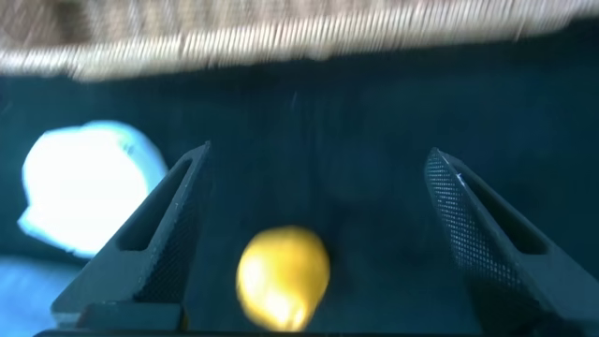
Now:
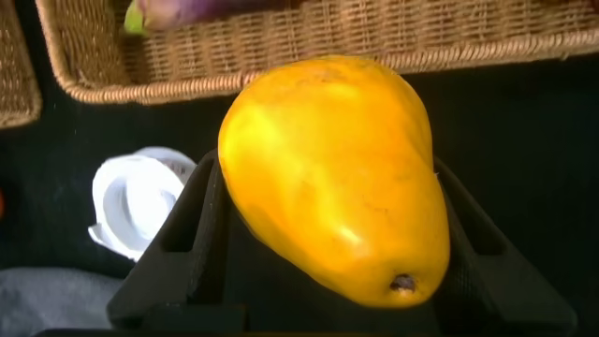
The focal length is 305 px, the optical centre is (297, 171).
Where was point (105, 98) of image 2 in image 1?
[30, 60]
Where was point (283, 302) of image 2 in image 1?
hidden
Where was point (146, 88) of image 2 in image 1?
[76, 48]
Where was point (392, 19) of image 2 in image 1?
out of view
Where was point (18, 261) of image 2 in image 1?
out of view
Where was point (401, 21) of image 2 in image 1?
out of view
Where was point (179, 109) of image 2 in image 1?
[126, 80]
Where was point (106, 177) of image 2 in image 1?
[44, 152]
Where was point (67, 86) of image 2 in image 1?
out of view
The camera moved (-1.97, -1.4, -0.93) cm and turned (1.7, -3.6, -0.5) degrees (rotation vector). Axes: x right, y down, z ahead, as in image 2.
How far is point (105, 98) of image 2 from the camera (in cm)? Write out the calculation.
Same point in image 1: (30, 60)
Lens distortion: small
Without the rotation = (30, 60) rotated by (-1.7, 3.6, 0.5) degrees = (65, 73)
Shift in x = 65 - 105 = -40 px
Pixels from centre = 65 - 297 = -232 px
Depth = (focal length * move right - pixels from centre * move ahead) / shift = (305 * (-1.97) - (-232) * (-0.93)) / (-40) = (-600.85 - 215.76) / (-40) = -816.61 / (-40) = 20.4 cm
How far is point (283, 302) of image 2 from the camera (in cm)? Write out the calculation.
Same point in image 1: hidden, so can't triangulate
Depth by eye ≈ 29.6 cm
